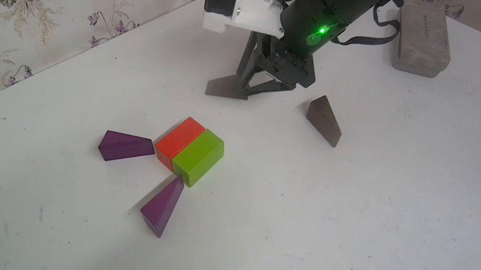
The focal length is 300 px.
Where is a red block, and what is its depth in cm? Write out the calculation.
Pixel: (173, 143)
Edges: (161, 161), (194, 119)
Apparent size = √((194 − 161)² + (161 − 119)²) = 53 px
Actual size ≈ 6.4 cm
Depth = focal length × actual size / apparent size = 300 × 6.4 / 53 = 36.2 cm
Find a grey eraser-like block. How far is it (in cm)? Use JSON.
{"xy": [424, 46], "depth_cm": 46.6}
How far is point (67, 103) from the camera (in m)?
0.442
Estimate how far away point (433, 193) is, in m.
0.359
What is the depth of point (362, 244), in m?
0.325
